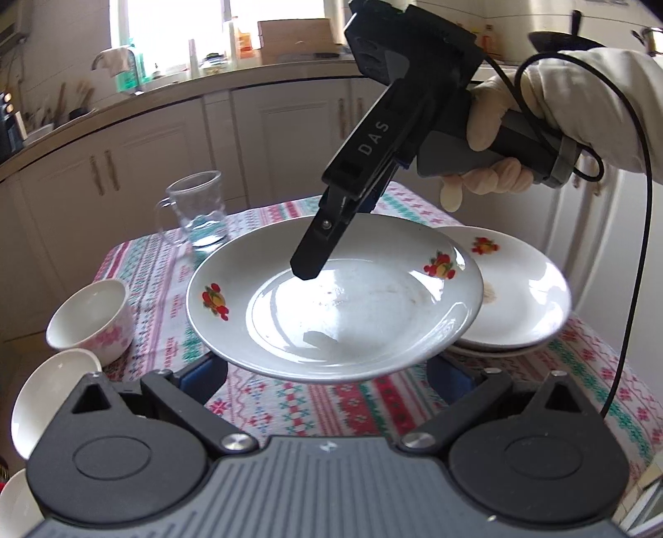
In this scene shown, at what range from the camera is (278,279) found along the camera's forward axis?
20.5 cm

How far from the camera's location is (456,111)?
0.524 ft

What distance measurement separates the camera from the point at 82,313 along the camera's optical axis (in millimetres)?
260

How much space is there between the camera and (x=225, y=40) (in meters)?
0.971

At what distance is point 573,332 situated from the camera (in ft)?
0.734

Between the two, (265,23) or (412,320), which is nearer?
(412,320)

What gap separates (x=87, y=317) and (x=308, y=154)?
2.779 feet

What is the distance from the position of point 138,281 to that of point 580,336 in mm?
523

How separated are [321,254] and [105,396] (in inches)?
4.86

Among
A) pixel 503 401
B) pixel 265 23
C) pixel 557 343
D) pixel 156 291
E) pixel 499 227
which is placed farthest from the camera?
pixel 265 23

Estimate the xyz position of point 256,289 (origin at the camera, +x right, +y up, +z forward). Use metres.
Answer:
(-0.047, -0.007, 0.198)

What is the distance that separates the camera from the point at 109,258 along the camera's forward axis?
0.434 meters

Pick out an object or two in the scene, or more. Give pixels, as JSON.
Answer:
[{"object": "glass mug", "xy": [199, 207]}]

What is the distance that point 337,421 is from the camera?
0.195 meters

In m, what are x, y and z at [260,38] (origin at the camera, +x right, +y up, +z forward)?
(-0.294, 1.031, 1.001)

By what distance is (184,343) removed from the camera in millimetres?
268

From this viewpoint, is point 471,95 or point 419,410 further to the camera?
point 419,410

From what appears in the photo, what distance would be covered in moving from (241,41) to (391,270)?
1381mm
